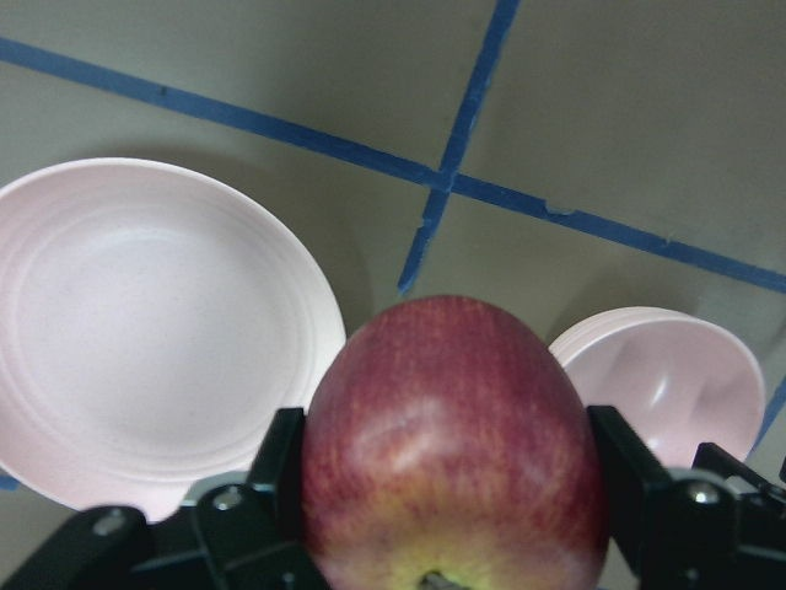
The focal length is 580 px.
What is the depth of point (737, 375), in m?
0.292
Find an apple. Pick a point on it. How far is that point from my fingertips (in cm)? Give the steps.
Where the fingertips would meet: pixel (444, 432), depth ≈ 15.9 cm
Apple: pixel (451, 467), depth ≈ 11.0 cm
Ahead = object depth - fingertip depth = 11.0 - 15.9 = -4.9 cm
Right of the fingertips ≈ -0.2 cm
Down from the fingertips ≈ -0.5 cm
Distance = √(ahead² + right² + down²) = √((-4.9)² + (-0.2)² + (-0.5)²) = 4.9 cm
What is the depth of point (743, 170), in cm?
29.7
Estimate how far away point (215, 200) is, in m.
0.264
